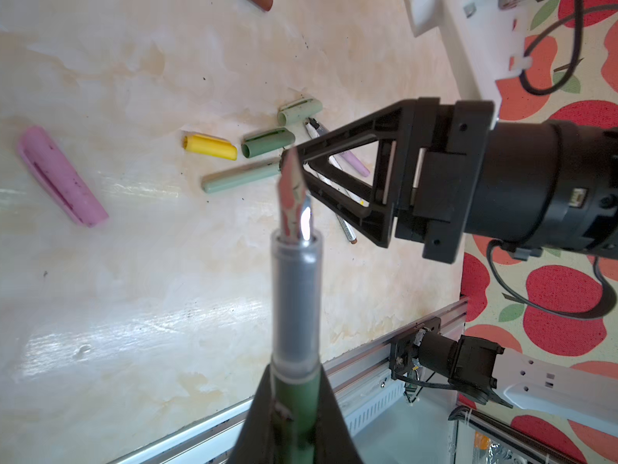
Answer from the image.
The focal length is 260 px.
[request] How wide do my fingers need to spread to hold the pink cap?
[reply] 19 millimeters
